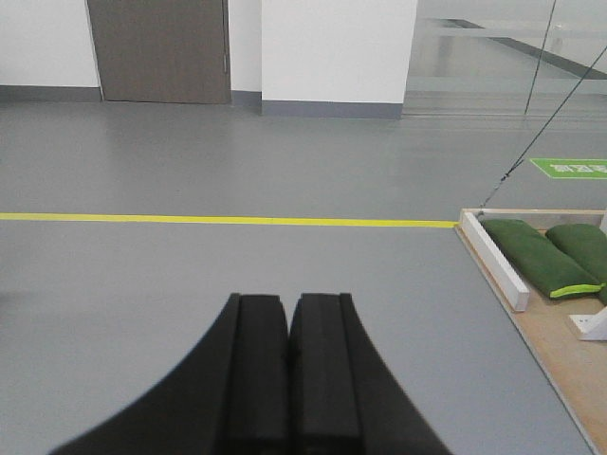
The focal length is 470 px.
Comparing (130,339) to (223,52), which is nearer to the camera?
(130,339)

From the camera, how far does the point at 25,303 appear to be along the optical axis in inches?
57.04

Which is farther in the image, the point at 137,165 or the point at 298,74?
the point at 298,74

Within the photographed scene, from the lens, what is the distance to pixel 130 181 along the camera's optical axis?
87.21 inches

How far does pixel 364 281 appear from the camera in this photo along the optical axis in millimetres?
1575

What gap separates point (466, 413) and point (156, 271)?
40.62 inches

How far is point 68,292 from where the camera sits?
1500 mm

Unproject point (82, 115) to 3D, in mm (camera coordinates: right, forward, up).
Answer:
(-1358, 3078, 601)

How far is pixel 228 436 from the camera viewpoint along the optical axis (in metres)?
0.08

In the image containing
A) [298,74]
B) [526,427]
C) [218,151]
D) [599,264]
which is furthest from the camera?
[298,74]

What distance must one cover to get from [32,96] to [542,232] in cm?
328.3

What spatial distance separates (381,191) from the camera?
2.18 meters

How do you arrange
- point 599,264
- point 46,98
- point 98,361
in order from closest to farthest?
point 98,361 < point 599,264 < point 46,98

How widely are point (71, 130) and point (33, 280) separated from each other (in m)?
1.52

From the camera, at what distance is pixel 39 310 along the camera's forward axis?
1.42 meters

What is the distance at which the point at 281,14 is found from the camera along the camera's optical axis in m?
2.85

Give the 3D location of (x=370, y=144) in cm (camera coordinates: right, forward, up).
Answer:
(45.4, 270.8, 36.2)

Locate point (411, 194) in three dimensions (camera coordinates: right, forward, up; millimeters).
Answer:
(549, 2158, 57)

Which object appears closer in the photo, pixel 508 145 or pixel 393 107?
pixel 508 145

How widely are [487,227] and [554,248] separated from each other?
0.794ft

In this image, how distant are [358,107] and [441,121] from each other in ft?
1.81

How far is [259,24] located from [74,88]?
4.494ft

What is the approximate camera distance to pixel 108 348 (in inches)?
50.89
